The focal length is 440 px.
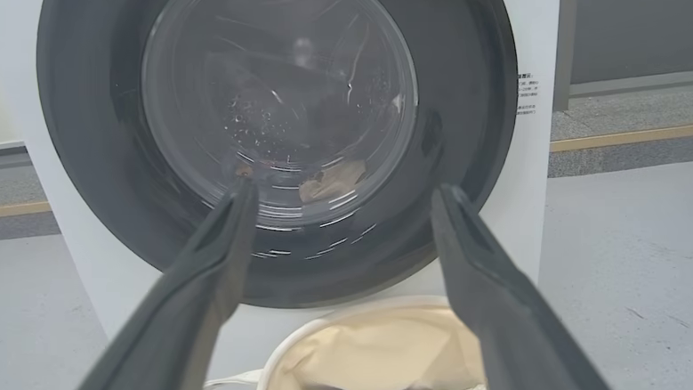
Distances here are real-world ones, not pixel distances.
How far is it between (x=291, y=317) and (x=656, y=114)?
1.374 meters

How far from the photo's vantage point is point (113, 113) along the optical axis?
0.493 metres

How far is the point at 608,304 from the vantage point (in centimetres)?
83.5

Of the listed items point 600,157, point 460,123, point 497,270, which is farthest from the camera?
point 600,157

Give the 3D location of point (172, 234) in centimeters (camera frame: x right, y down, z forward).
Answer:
(-20.9, 4.7, 52.8)

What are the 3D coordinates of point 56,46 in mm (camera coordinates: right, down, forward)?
(-292, -149, 433)

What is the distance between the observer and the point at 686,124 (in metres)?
1.259

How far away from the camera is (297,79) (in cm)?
53.0

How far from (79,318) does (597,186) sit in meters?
1.373

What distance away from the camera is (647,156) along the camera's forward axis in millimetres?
1273

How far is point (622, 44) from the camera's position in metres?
1.446

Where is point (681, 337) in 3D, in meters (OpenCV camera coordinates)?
(0.590, 0.253, 0.742)

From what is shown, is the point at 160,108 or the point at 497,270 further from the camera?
the point at 160,108

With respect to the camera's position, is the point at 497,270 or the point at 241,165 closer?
the point at 497,270

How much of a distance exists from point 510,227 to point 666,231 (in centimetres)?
70.9

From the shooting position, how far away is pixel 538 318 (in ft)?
0.220

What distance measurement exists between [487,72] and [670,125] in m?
1.177

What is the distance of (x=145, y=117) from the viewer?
1.697ft

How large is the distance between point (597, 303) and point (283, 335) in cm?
61.9

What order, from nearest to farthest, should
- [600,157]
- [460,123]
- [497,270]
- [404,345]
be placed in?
[497,270], [460,123], [404,345], [600,157]

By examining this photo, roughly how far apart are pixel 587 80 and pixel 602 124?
0.257 meters

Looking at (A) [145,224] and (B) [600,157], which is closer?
(A) [145,224]

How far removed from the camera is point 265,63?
0.518 metres
